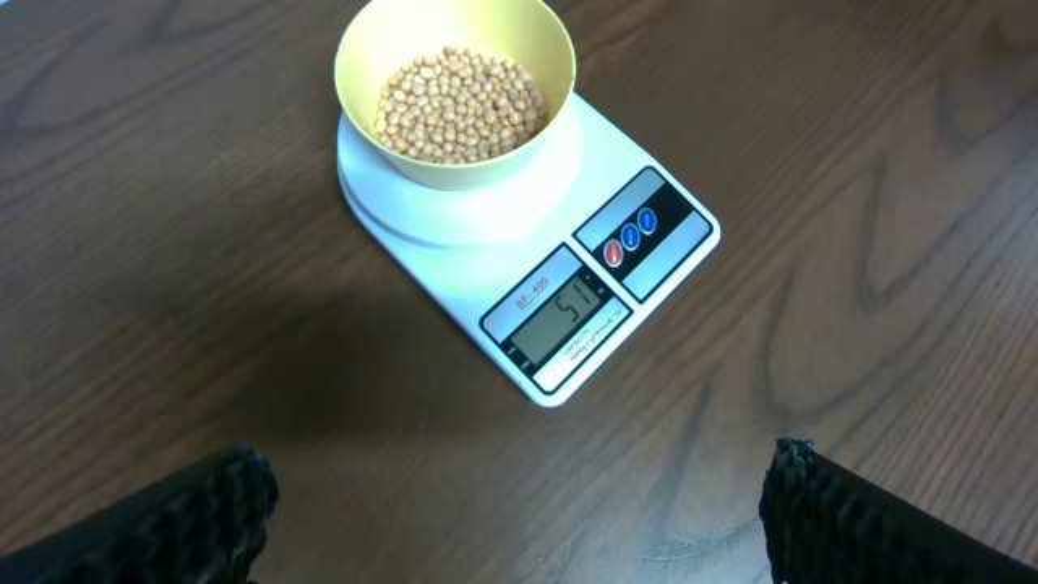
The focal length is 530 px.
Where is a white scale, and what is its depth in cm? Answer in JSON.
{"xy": [549, 253], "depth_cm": 29.3}
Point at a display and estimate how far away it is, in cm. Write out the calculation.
Pixel: (574, 302)
Opposite edges: (523, 353), (588, 289)
Apparent size = √((588 - 523)² + (353 - 289)²) = 91 px
Real size ≈ 5.0 cm
Distance from the camera = focal length · real size / apparent size = 530 · 5.0 / 91 = 29.1 cm
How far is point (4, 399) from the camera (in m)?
0.282
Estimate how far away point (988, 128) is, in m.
0.354
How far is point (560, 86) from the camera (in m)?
0.271
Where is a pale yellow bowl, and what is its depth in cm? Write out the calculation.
Pixel: (401, 30)
Opposite edges: (338, 94), (568, 94)
Apparent size = 568 - 338 = 230 px
Real size ≈ 11.4 cm
Distance from the camera = focal length · real size / apparent size = 530 · 11.4 / 230 = 26.3 cm
